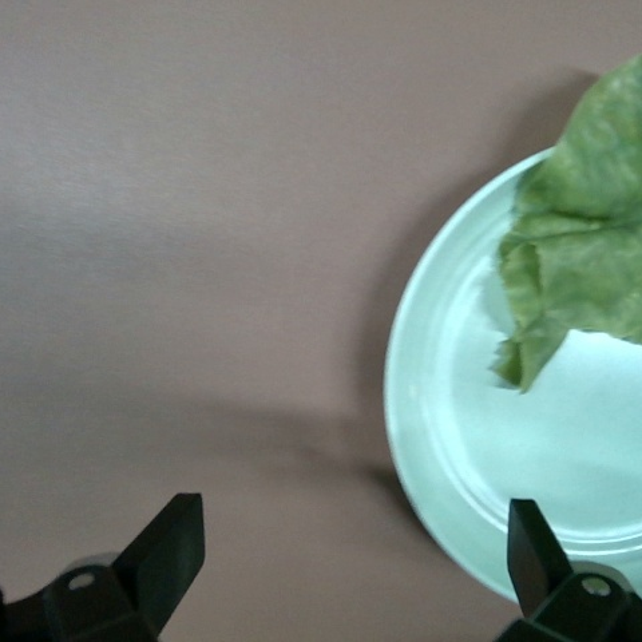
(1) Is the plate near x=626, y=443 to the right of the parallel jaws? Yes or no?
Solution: Yes
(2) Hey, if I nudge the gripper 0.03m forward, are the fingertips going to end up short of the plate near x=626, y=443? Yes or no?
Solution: Yes
